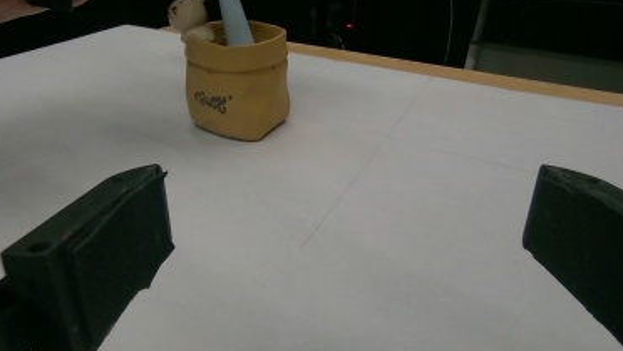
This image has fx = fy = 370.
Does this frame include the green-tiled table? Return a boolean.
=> False
Any yellow-brown holder cup in view? Return a boolean.
=> True
